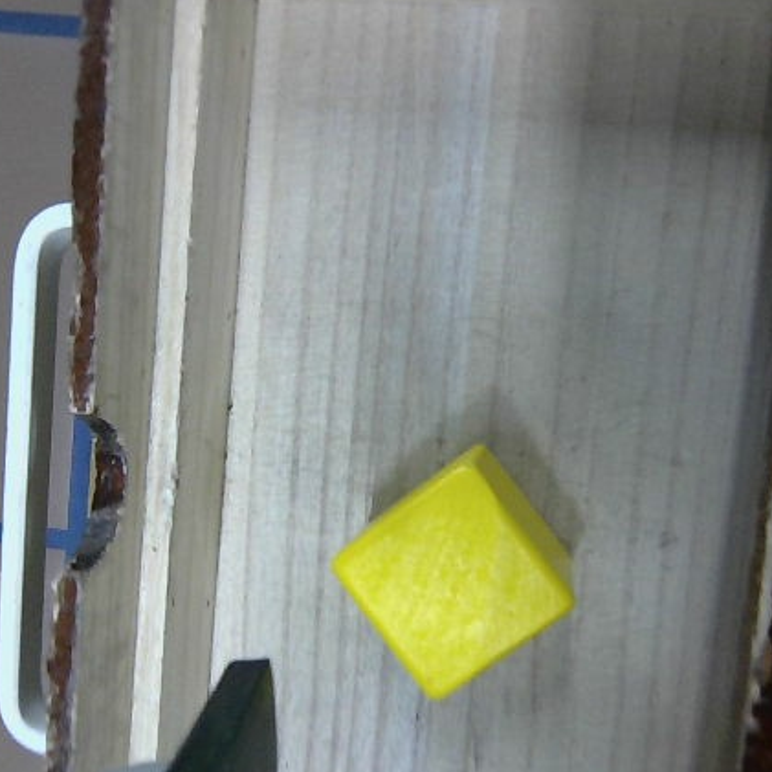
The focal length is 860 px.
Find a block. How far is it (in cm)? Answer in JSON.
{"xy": [461, 574], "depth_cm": 22.7}
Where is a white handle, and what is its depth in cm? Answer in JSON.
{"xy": [44, 241], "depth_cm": 23.9}
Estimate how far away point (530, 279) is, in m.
0.265
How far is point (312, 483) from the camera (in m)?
0.275
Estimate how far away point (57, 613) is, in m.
0.215
